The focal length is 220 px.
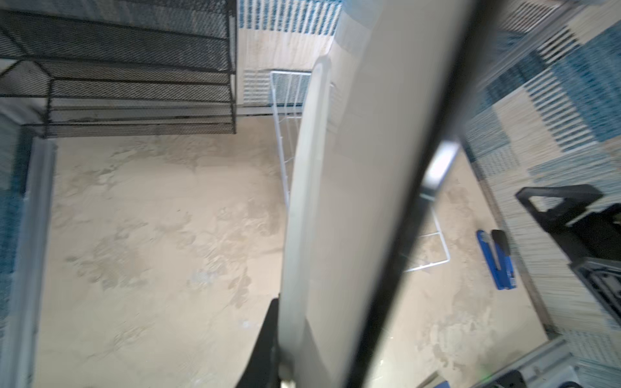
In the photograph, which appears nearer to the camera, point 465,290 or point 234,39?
point 234,39

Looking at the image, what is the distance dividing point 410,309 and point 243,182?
494 mm

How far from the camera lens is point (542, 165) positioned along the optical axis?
0.61 metres

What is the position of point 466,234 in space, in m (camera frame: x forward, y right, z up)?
(0.639, 0.498, -0.130)

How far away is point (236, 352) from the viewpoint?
0.41m

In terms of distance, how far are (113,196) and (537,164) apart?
3.547 ft

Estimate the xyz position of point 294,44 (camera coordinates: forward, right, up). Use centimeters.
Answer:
(47.6, -0.8, 29.4)

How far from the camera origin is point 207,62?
44.0cm

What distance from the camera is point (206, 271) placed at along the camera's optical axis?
44.0 cm

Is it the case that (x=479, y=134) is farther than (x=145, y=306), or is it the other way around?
(x=479, y=134)

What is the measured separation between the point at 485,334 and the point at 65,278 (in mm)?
929

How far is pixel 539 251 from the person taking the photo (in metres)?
0.64

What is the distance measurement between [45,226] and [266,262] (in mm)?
412

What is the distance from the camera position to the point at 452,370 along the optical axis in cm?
50.3

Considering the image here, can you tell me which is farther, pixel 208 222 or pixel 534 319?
pixel 534 319

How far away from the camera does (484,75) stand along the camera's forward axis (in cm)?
71.0

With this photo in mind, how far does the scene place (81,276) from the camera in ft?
1.28

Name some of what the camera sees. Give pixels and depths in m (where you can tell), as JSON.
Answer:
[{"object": "large white square plate", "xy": [353, 201]}, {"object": "blue stapler", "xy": [498, 265], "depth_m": 0.604}]
